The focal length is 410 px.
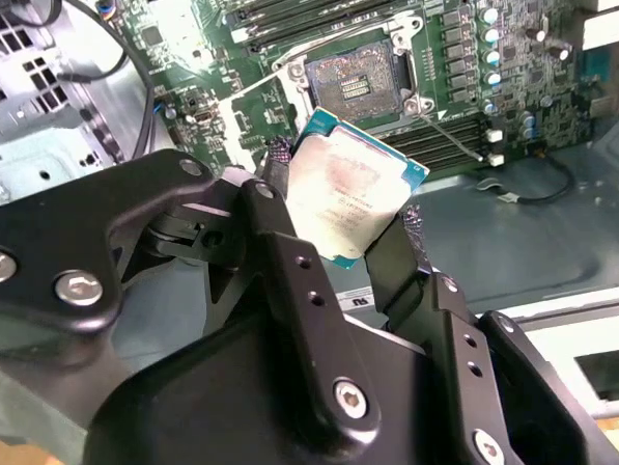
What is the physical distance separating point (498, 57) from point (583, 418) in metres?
0.245

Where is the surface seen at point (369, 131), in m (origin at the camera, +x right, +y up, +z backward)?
(0.045, 0.075, -0.304)

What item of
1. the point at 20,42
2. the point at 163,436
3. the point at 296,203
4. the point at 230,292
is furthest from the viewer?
the point at 20,42

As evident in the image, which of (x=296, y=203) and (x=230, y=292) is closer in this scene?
(x=230, y=292)

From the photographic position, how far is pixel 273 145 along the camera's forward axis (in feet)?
0.454

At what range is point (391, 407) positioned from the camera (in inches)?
2.91

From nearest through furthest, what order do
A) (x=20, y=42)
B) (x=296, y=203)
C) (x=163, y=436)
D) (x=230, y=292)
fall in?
(x=163, y=436) → (x=230, y=292) → (x=296, y=203) → (x=20, y=42)

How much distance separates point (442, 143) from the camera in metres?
0.308

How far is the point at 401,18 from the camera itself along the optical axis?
0.260 metres

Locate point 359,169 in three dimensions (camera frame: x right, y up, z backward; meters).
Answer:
(0.017, 0.021, -0.137)

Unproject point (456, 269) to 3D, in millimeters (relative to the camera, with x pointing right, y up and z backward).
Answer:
(90, -22, -253)

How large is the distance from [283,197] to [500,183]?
238 millimetres

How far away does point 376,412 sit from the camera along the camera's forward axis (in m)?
0.063

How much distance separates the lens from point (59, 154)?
0.232 m

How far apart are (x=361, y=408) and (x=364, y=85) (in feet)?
0.851

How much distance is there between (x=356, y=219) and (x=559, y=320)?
0.132m

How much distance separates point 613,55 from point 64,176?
345 mm

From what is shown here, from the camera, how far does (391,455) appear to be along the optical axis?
6.5cm

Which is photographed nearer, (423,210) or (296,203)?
(296,203)

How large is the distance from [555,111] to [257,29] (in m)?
0.217

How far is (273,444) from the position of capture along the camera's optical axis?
5.8 cm

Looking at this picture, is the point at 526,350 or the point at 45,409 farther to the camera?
the point at 526,350

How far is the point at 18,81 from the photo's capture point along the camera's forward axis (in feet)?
0.850
